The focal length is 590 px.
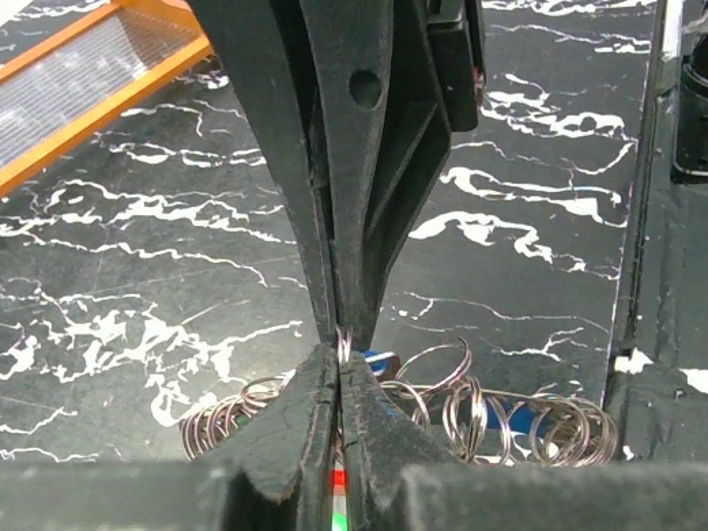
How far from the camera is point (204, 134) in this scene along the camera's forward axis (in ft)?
1.519

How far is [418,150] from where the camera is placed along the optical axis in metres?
0.186

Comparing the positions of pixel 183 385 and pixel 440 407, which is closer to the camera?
pixel 440 407

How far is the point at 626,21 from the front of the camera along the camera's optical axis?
0.458 metres

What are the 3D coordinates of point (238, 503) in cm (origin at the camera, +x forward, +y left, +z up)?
(3.8, 0.8, -1.6)

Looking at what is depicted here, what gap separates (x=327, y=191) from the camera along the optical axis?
0.522 feet

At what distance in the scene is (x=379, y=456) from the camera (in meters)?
0.078

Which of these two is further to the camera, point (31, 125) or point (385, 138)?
point (31, 125)

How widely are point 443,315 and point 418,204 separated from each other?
0.128 meters

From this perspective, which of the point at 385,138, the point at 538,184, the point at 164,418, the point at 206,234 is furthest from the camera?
the point at 206,234

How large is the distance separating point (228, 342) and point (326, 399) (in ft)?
0.748

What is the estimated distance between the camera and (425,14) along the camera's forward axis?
152 mm

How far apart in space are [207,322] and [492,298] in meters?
0.159

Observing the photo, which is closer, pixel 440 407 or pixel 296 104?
pixel 296 104

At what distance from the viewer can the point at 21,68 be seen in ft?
1.876

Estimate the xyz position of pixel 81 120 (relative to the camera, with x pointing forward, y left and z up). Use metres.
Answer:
(0.467, 0.217, 0.115)

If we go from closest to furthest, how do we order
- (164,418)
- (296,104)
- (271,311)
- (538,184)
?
(296,104) < (164,418) < (271,311) < (538,184)

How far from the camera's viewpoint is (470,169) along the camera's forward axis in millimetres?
380

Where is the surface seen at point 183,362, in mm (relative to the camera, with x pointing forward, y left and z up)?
(321, 94, -54)

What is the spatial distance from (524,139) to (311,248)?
268 mm

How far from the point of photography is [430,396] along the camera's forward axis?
280 mm

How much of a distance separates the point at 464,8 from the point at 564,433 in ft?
0.609

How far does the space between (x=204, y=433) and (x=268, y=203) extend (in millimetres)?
165
